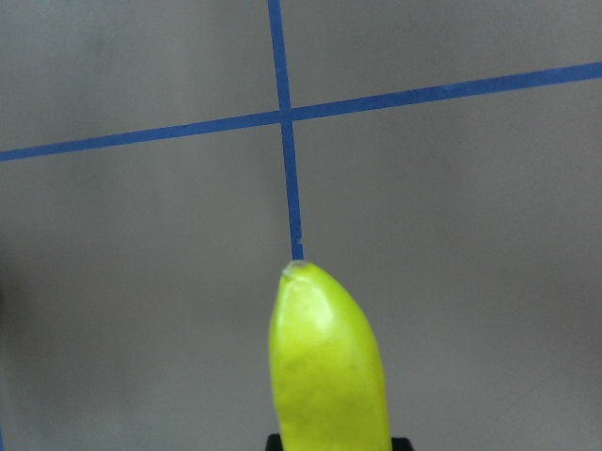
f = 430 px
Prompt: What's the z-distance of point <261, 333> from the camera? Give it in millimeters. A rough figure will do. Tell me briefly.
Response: Depth: 383 millimetres.

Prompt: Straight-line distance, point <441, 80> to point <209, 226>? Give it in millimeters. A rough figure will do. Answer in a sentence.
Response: The distance is about 225 millimetres.

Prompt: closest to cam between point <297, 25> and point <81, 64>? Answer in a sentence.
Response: It looks like point <297, 25> is nearer.

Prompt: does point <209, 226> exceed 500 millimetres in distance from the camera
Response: no

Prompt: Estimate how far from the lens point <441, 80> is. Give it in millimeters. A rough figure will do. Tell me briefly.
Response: Roughly 311 millimetres.

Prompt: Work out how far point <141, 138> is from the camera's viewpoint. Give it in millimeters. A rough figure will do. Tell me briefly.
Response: Approximately 401 millimetres.

